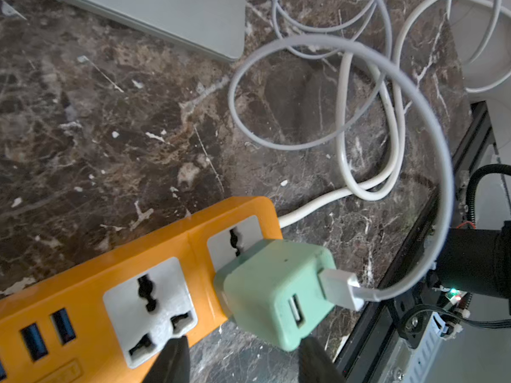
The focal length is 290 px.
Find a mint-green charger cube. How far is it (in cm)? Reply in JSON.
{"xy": [273, 290], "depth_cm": 11.0}
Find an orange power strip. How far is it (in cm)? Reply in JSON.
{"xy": [13, 356], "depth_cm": 10.0}
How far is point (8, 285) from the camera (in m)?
0.122
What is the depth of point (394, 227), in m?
0.304
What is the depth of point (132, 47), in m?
0.156
